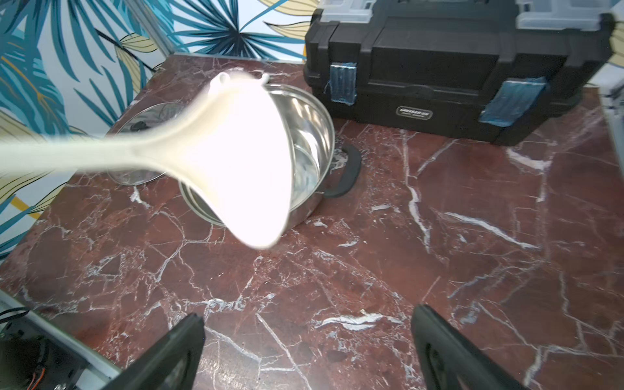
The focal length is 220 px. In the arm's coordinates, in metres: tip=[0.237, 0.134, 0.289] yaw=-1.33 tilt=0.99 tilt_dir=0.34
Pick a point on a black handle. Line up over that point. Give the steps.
Black handle: pixel (354, 163)
Going straight down, the gripper lands at: (333, 322)
Offset right in the image ≈ 0.043 m
Offset up in the image ≈ 0.179 m
Image right, in the arm's axes = (cos(yaw), sin(yaw)) = (cos(-1.33), sin(-1.33)) = (0.238, -0.971)
Image up, in the arm's axes = (-sin(yaw), cos(yaw)) = (0.971, 0.238)
Move = offset right · image right + offset up · image up = 0.043 · (0.238, -0.971) + 0.179 · (0.971, 0.238) = (0.184, 0.001) m
Target = tip + move = (0.237, 0.134) + (0.184, 0.001) = (0.421, 0.135) m
Distance to move = √(0.184² + 0.001²) = 0.184 m
Lined up already (within 0.02 m)? 0.184 ≥ 0.02, so no
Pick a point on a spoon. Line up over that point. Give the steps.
Spoon: pixel (224, 147)
Going straight down, the gripper lands at: (333, 322)
Offset right in the image ≈ -0.050 m
Offset up in the image ≈ 0.084 m
Image right, in the arm's axes = (cos(yaw), sin(yaw)) = (cos(-1.33), sin(-1.33)) = (0.238, -0.971)
Image up, in the arm's axes = (-sin(yaw), cos(yaw)) = (0.971, 0.238)
Move = offset right · image right + offset up · image up = -0.050 · (0.238, -0.971) + 0.084 · (0.971, 0.238) = (0.070, 0.069) m
Target = tip + move = (0.237, 0.134) + (0.070, 0.069) = (0.307, 0.203) m
Distance to move = √(0.070² + 0.069²) = 0.098 m
Lined up already (within 0.02 m)? 0.098 ≥ 0.02, so no
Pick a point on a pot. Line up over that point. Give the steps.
Pot: pixel (306, 118)
Going straight down, the gripper lands at: (333, 322)
Offset right in the image ≈ -0.029 m
Offset up in the image ≈ 0.304 m
Image right, in the arm's axes = (cos(yaw), sin(yaw)) = (cos(-1.33), sin(-1.33)) = (0.238, -0.971)
Image up, in the arm's axes = (-sin(yaw), cos(yaw)) = (0.971, 0.238)
Move = offset right · image right + offset up · image up = -0.029 · (0.238, -0.971) + 0.304 · (0.971, 0.238) = (0.288, 0.101) m
Target = tip + move = (0.237, 0.134) + (0.288, 0.101) = (0.525, 0.235) m
Distance to move = √(0.288² + 0.101²) = 0.305 m
Lined up already (within 0.02 m)? 0.305 ≥ 0.02, so no
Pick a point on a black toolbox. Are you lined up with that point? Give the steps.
Black toolbox: pixel (432, 57)
Going straight down, the gripper lands at: (333, 322)
Offset right in the image ≈ 0.167 m
Offset up in the image ≈ 0.314 m
Image right, in the arm's axes = (cos(yaw), sin(yaw)) = (cos(-1.33), sin(-1.33)) = (0.238, -0.971)
Image up, in the arm's axes = (-sin(yaw), cos(yaw)) = (0.971, 0.238)
Move = offset right · image right + offset up · image up = 0.167 · (0.238, -0.971) + 0.314 · (0.971, 0.238) = (0.345, -0.087) m
Target = tip + move = (0.237, 0.134) + (0.345, -0.087) = (0.582, 0.047) m
Distance to move = √(0.345² + (-0.087)²) = 0.356 m
Lined up (within 0.02 m)? 0.356 ≥ 0.02, so no
